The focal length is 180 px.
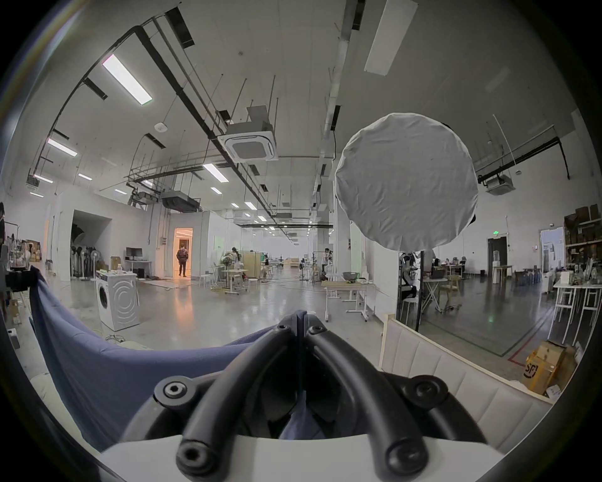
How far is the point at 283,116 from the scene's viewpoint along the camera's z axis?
4396 mm

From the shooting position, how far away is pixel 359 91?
3.276m

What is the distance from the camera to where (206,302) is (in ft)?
13.146

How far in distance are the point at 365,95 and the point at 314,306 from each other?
5537mm

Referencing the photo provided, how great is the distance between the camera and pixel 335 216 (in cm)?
614.6

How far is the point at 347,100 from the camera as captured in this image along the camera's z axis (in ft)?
11.946

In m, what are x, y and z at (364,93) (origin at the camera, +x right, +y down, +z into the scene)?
(1.602, -3.732, 3.303)

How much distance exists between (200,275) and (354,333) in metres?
6.261

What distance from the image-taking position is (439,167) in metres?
0.634

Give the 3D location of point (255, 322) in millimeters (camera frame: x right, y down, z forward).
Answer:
(-860, 1523, 3051)

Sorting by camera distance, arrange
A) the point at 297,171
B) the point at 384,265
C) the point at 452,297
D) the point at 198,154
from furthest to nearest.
the point at 297,171 > the point at 198,154 > the point at 452,297 > the point at 384,265

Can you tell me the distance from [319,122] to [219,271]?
6376mm

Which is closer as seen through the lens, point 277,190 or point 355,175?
point 355,175

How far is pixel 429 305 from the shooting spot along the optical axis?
141.52 inches

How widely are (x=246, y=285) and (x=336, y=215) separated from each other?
13.642 feet

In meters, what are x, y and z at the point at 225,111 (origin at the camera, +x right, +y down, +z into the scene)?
(-2.175, -3.709, 3.916)

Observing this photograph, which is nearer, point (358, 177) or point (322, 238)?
point (358, 177)

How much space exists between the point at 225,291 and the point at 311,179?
5971 mm

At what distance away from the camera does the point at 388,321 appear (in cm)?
94.5

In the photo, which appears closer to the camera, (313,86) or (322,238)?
(313,86)

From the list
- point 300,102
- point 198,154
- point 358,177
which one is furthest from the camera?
point 198,154

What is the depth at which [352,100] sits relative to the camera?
3.610 meters

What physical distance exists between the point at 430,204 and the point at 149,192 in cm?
866.3
